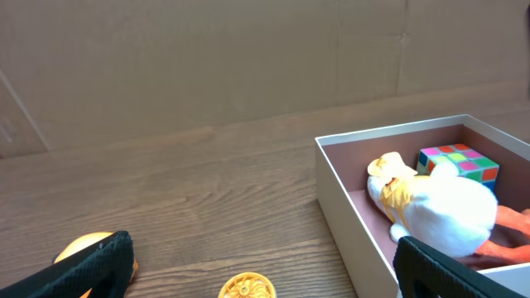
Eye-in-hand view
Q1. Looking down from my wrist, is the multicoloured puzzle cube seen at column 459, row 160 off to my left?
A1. no

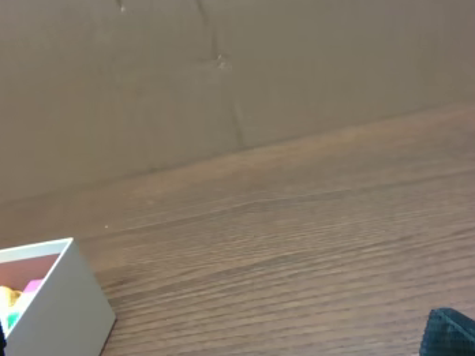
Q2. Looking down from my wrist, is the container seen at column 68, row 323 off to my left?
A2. yes

